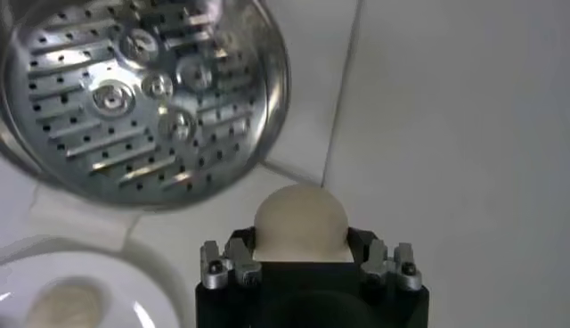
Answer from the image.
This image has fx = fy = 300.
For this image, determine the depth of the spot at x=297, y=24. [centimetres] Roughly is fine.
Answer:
65
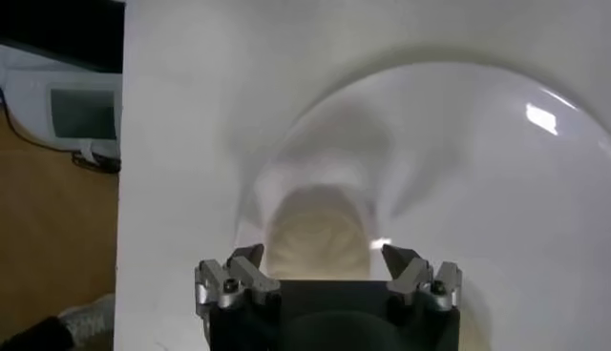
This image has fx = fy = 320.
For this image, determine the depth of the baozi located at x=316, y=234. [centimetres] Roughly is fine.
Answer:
26
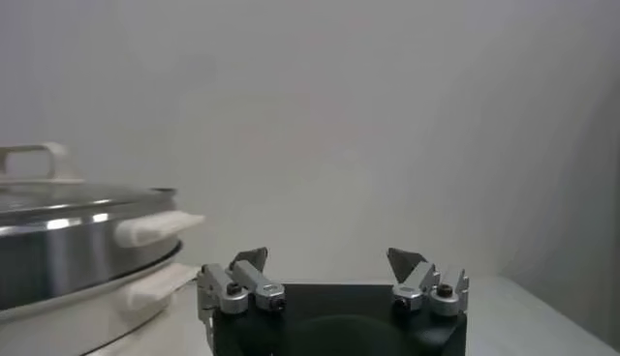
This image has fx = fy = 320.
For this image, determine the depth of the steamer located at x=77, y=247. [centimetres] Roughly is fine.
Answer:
27
